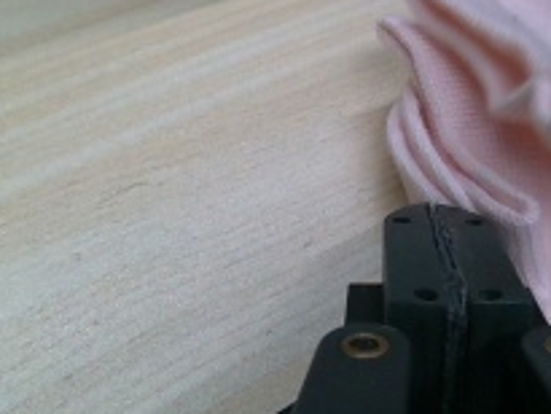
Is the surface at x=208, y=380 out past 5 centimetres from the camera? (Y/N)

Y

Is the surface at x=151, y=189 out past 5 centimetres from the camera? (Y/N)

Y

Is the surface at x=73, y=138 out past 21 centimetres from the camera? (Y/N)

N

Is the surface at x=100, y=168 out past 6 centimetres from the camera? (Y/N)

Y

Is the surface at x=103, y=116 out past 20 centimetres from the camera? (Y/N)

N

